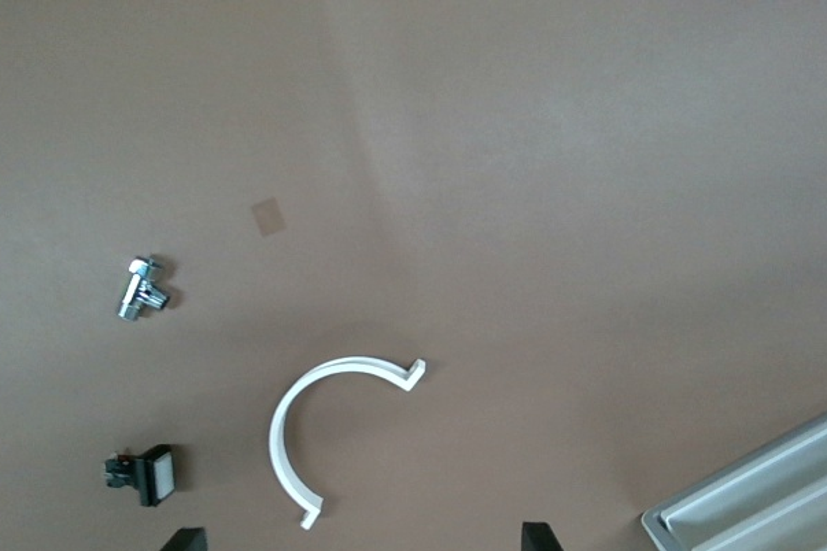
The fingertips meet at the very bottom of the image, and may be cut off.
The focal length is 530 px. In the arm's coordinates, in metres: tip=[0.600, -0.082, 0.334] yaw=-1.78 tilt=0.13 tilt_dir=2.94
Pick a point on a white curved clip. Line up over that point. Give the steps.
White curved clip: pixel (279, 426)
Where the gripper would land: (388, 324)
Error right in the picture ≈ -0.104 m
Error up in the picture ≈ -0.089 m
Picture right, in the arm's axes = (cos(yaw), sin(yaw)) = (cos(-1.78), sin(-1.78)) = (-0.208, -0.978)
Picture up, in the arm's axes = (-sin(yaw), cos(yaw)) = (0.978, -0.208)
Move = error right * picture right + error up * picture up = -0.104 * (-0.208, -0.978) + (-0.089) * (0.978, -0.208) = (-0.065, 0.120) m
Target = tip + move = (0.600, -0.082) + (-0.065, 0.120) = (0.535, 0.038) m
Length of the move = sqrt((-0.065)^2 + 0.120^2) = 0.136 m
Lined up before the move (within 0.02 m)? 0.136 >= 0.02, so no
